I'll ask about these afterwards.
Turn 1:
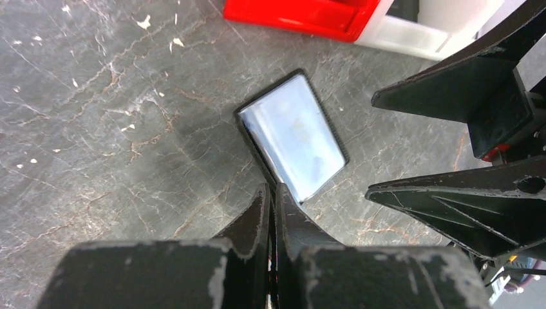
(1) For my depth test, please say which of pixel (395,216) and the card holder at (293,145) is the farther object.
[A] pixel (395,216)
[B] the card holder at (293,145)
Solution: [A] pixel (395,216)
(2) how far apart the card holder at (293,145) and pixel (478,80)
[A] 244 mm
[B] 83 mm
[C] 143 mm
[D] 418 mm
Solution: [C] 143 mm
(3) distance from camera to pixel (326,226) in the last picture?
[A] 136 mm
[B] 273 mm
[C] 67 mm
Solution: [B] 273 mm
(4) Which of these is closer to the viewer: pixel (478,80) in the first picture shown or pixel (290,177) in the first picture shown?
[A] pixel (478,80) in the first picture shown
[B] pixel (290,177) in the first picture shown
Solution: [A] pixel (478,80) in the first picture shown
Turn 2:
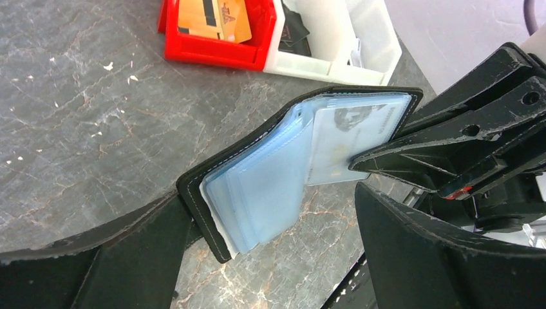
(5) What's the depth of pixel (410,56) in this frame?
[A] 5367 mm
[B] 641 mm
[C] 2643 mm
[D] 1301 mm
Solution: [B] 641 mm
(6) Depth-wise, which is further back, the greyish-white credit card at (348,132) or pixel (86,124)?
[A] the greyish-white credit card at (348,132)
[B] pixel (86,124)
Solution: [B] pixel (86,124)
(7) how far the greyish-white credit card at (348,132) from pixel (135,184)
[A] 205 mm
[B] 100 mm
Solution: [A] 205 mm
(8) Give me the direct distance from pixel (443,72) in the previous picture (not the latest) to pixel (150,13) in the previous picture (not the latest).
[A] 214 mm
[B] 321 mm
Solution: [A] 214 mm
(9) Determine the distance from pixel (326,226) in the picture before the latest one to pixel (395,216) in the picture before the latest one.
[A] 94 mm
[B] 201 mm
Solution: [A] 94 mm
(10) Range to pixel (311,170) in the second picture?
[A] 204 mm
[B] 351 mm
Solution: [A] 204 mm
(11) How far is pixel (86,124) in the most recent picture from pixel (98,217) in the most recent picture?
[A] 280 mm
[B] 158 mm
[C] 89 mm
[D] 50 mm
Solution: [C] 89 mm
